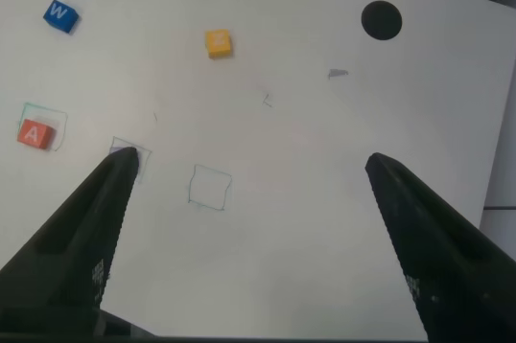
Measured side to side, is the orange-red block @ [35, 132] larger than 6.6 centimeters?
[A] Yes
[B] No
[B] No
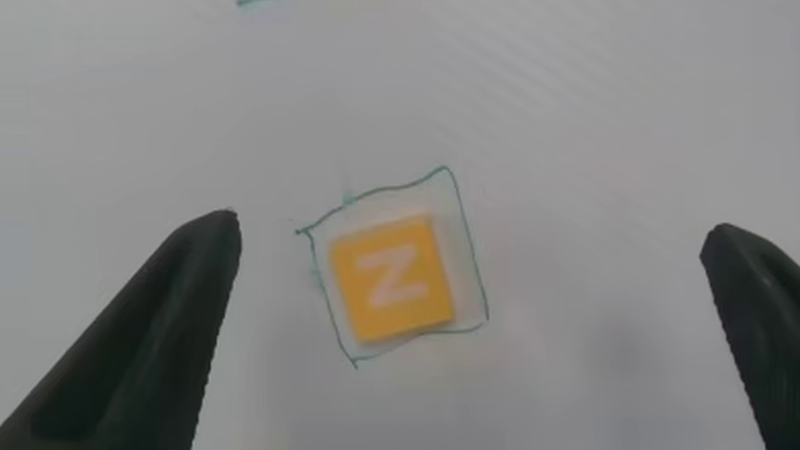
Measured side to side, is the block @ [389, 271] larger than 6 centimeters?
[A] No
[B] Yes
[A] No
